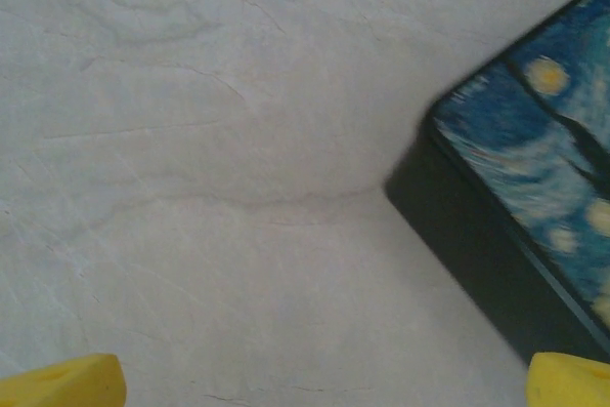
Cam view up-or-down from the gripper axis for the box at [573, 171]: up
the box at [573, 171] left or right of hand: right
